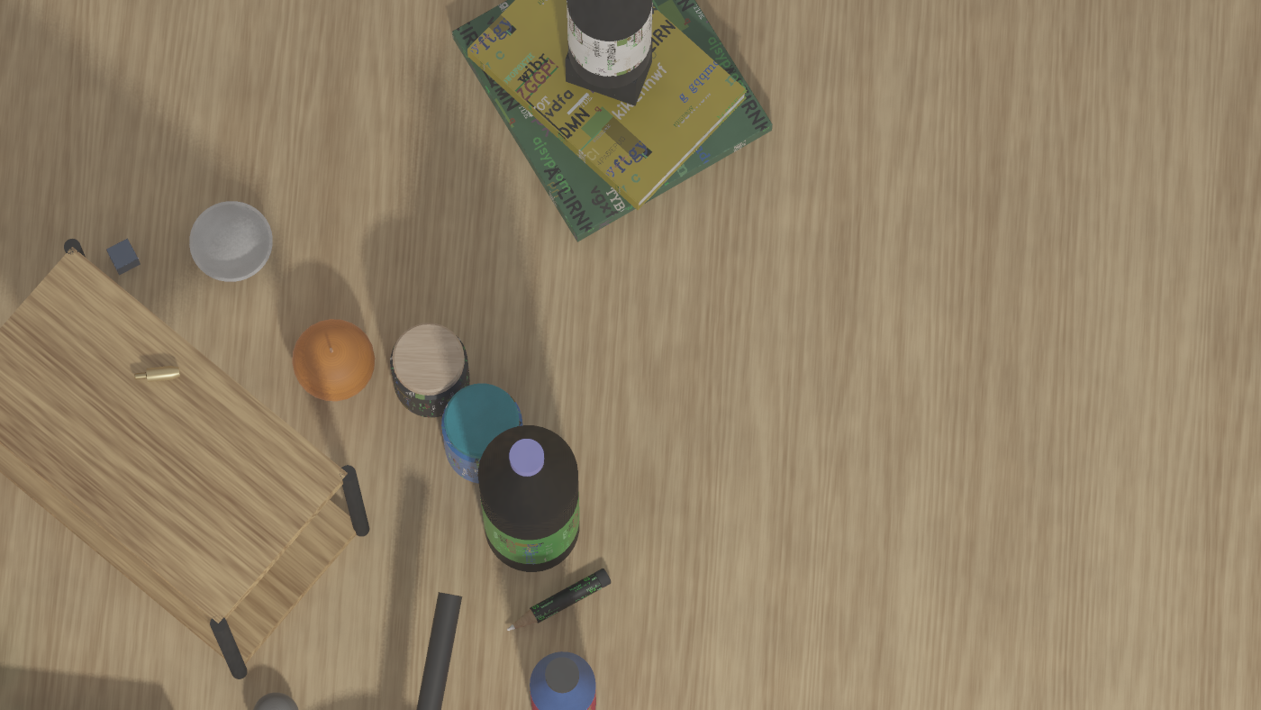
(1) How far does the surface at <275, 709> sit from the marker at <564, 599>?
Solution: around 0.28m
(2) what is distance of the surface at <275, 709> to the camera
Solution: around 4.55m
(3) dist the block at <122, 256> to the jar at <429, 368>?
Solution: around 0.32m
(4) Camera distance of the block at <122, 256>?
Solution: around 4.66m
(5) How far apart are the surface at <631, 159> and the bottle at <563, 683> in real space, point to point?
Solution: around 0.53m
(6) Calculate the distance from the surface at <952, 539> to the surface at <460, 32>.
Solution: around 0.66m
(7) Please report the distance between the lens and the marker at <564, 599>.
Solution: around 4.60m
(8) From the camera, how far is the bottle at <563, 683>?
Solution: around 4.41m
